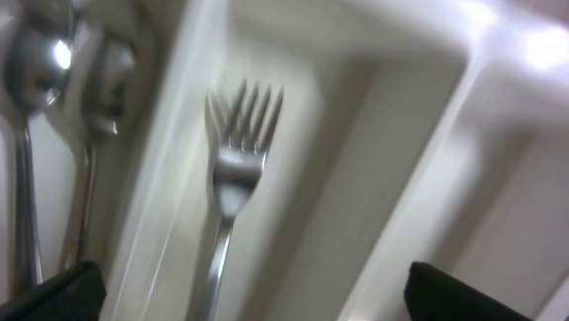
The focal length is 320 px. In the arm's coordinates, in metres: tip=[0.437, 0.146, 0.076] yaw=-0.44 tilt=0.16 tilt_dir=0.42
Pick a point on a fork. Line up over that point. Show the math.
Fork: pixel (246, 142)
Going straight down, the gripper lands at: (235, 181)
Offset right in the image ≈ 0.006 m
Offset up in the image ≈ 0.020 m
Image right, in the arm's axes = (cos(yaw), sin(yaw)) = (cos(-0.44), sin(-0.44)) = (0.905, -0.426)
Image up, in the arm's axes = (-sin(yaw), cos(yaw)) = (0.426, 0.905)
Move = offset right × image right + offset up × image up = 0.006 × (0.905, -0.426) + 0.020 × (0.426, 0.905) = (0.014, 0.016) m
New position = tip + move = (0.437, 0.146) + (0.014, 0.016) = (0.451, 0.162) m
Distance to move = √(0.014² + 0.016²) = 0.021 m
Lined up before the move (within 0.02 m)? 0.021 ≥ 0.02, so no
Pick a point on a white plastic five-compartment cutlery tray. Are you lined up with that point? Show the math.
White plastic five-compartment cutlery tray: pixel (414, 172)
Going straight down, the gripper lands at: (235, 181)
Offset right in the image ≈ 0.071 m
Offset up in the image ≈ 0.018 m
Image right, in the arm's axes = (cos(yaw), sin(yaw)) = (cos(-0.44), sin(-0.44)) = (0.905, -0.426)
Image up, in the arm's axes = (-sin(yaw), cos(yaw)) = (0.426, 0.905)
Move = offset right × image right + offset up × image up = 0.071 × (0.905, -0.426) + 0.018 × (0.426, 0.905) = (0.072, -0.014) m
New position = tip + move = (0.437, 0.146) + (0.072, -0.014) = (0.509, 0.132) m
Distance to move = √(0.072² + (-0.014)²) = 0.073 m
Lined up (within 0.02 m)? 0.073 ≥ 0.02, so no
